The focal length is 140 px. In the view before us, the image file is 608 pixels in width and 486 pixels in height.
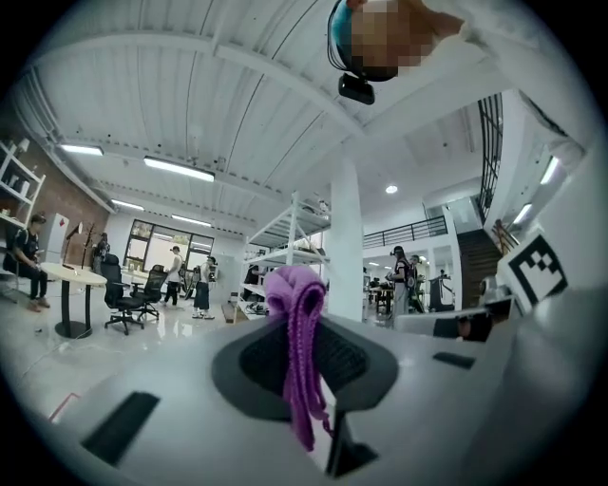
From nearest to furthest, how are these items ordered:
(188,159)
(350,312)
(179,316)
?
(350,312)
(188,159)
(179,316)

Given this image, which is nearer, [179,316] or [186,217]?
[179,316]

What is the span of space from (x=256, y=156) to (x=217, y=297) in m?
4.893

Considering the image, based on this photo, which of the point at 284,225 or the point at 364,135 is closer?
the point at 364,135

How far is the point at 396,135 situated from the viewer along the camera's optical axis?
3.840 ft

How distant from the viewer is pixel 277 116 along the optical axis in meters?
1.330

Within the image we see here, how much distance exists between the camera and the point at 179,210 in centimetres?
325.3

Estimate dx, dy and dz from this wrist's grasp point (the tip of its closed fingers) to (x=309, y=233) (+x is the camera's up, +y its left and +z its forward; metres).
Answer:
(0.184, -0.094, 1.909)

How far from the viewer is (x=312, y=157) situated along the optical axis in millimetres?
1928

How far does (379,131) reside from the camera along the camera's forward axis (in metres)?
1.186

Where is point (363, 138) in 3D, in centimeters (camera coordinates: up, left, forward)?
(115.6, -67.9, 130.8)

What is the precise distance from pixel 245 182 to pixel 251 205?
108.8cm

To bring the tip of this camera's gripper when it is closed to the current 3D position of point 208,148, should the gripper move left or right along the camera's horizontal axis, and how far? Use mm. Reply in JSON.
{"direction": "left", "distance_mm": 1419}

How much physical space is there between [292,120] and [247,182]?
145.9 cm

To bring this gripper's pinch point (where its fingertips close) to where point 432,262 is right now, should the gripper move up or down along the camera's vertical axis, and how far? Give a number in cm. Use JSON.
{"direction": "down", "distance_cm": 77.4}

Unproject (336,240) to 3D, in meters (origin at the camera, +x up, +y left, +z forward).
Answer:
(0.016, -0.336, 1.357)

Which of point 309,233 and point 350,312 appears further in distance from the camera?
point 309,233

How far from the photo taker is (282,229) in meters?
1.962

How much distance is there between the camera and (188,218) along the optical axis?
11.410 feet

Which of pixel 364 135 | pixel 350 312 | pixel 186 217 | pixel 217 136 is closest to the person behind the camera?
pixel 350 312

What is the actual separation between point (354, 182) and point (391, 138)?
0.674 meters

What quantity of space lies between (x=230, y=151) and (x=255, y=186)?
81.9cm

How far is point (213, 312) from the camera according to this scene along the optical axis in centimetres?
338.4

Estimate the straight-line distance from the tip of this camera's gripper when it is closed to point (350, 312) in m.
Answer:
1.226

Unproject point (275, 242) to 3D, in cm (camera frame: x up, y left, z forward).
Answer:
(-0.5, 48.5, 254.5)

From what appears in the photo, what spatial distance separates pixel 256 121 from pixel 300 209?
1.263m

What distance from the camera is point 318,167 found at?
2.121m
